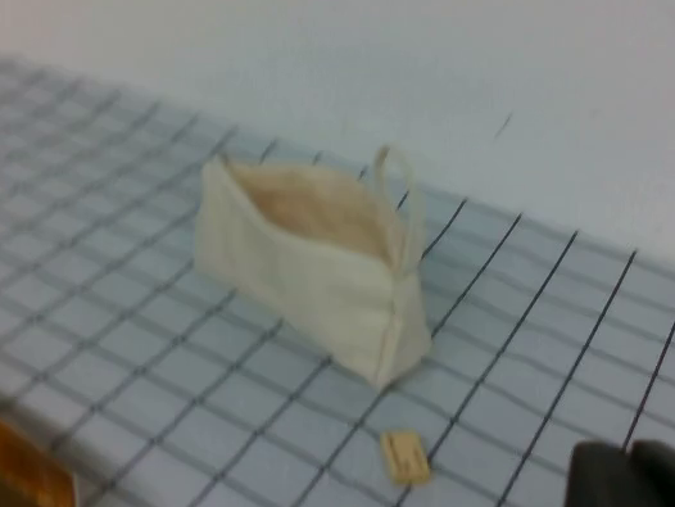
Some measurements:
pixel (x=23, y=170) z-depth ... 682 mm.
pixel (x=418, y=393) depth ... 500 mm.
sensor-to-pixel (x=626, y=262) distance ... 620 mm.
